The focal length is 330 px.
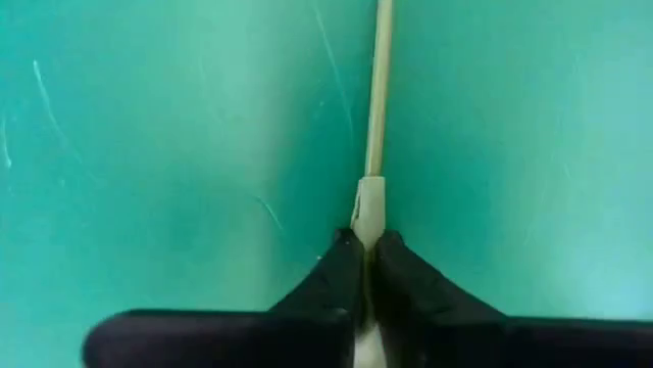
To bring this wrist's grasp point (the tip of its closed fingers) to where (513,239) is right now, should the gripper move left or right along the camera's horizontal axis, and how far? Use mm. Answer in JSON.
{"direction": "right", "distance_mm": 53}

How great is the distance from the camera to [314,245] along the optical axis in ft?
0.351

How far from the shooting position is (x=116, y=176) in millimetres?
97

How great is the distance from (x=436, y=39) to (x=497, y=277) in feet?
0.271

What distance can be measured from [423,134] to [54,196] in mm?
112

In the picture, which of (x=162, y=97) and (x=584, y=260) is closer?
(x=162, y=97)

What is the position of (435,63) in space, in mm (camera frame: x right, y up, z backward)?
(30, 35, -94)

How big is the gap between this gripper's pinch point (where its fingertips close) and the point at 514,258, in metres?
0.055

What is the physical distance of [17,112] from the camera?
0.297ft

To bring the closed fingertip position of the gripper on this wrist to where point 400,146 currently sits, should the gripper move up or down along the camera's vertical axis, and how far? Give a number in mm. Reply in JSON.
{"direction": "up", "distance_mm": 31}

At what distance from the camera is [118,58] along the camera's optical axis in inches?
3.48

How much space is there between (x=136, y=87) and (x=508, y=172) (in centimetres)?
11.4

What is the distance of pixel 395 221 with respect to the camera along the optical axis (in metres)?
0.107

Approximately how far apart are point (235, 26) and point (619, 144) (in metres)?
0.123

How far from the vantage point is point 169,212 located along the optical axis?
0.332 feet

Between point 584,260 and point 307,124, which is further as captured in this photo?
point 584,260

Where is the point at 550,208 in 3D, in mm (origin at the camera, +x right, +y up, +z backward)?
(74, -7, -109)

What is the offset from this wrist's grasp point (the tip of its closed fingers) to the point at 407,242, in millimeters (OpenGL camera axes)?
(16, 1, 0)

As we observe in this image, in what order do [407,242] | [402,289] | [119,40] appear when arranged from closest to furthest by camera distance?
[402,289] < [119,40] < [407,242]

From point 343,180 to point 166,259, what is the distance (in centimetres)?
6.2

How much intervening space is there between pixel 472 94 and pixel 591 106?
0.039 meters

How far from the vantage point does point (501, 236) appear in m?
0.111

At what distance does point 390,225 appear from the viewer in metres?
0.107

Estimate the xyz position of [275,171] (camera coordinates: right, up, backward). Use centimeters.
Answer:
(-1.6, 0.5, -9.9)

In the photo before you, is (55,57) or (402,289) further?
(55,57)

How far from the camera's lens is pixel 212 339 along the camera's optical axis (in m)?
0.036

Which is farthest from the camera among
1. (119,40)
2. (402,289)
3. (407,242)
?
(407,242)
